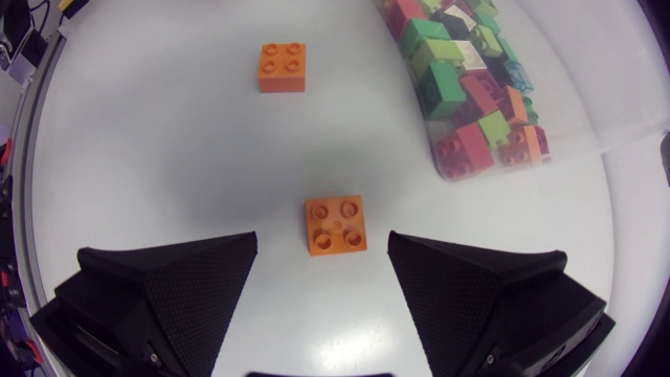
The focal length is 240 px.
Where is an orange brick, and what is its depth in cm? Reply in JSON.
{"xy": [335, 224], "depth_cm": 12.6}
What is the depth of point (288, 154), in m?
0.151
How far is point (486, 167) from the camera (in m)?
0.122
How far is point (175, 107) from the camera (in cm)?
15.1
